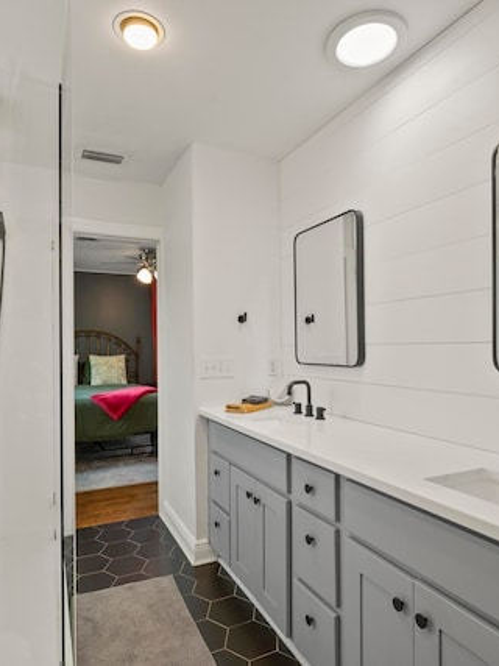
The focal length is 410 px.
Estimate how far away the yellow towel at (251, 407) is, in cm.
227.7
